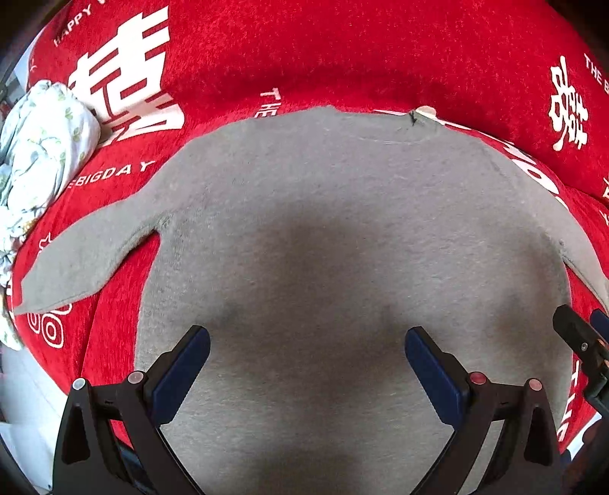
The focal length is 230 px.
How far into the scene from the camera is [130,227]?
0.18 m

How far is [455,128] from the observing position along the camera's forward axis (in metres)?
0.28

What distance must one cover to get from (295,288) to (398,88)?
31.8cm

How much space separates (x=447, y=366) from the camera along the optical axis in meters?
0.07

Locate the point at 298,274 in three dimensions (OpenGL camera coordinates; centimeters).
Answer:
(-0.6, -1.0, -15.9)

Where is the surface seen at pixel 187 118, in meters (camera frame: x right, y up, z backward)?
(-0.229, 0.270, -0.347)

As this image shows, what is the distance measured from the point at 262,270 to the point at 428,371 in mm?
121

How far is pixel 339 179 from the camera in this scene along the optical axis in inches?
7.86

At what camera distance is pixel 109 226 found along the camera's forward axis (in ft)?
0.68

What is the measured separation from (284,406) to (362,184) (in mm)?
183

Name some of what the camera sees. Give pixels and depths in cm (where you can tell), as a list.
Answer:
- red cover [343, 57]
- small grey sweater [343, 236]: 17.1 cm

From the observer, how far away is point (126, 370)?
0.14m

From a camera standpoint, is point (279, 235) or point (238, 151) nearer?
point (279, 235)

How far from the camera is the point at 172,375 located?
70mm

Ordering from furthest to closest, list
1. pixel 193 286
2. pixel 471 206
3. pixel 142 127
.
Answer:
pixel 142 127, pixel 471 206, pixel 193 286

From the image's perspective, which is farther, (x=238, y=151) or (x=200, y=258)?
(x=238, y=151)

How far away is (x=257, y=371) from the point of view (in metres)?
0.13

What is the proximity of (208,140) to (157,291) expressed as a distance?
0.20 meters
